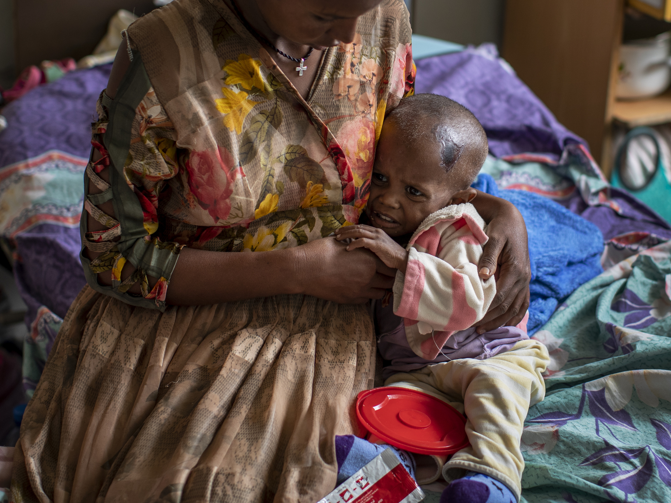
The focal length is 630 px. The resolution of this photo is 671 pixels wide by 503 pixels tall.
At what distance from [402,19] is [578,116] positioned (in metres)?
2.01

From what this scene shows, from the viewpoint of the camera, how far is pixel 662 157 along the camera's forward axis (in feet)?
8.69

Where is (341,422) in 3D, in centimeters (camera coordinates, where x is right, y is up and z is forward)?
(1, -27, 101)

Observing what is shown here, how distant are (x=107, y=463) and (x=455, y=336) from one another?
2.06 feet

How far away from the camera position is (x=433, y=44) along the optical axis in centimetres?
265

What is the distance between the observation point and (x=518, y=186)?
1920mm

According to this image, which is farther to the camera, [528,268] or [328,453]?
[528,268]

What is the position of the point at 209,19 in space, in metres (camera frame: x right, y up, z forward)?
(-0.20, 0.37, 1.02)

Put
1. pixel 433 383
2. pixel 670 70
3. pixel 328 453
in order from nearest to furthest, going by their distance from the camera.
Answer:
pixel 328 453 < pixel 433 383 < pixel 670 70

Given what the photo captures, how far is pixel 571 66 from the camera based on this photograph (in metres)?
2.98

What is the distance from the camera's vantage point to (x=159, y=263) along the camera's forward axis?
110 centimetres

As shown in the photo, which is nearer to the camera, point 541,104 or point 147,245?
point 147,245

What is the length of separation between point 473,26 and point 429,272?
8.57 feet

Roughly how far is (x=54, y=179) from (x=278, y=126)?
1151 millimetres

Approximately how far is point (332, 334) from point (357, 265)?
0.46 ft

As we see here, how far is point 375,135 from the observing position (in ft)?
4.03

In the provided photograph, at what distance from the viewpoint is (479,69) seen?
2.41 meters

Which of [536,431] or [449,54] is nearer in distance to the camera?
[536,431]

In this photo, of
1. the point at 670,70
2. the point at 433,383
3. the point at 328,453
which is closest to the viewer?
the point at 328,453

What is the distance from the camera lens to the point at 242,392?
1.04m

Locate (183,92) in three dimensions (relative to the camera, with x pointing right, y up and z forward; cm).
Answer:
(-24, 25, 99)

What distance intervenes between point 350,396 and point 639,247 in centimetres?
104

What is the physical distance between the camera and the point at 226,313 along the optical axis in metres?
1.18
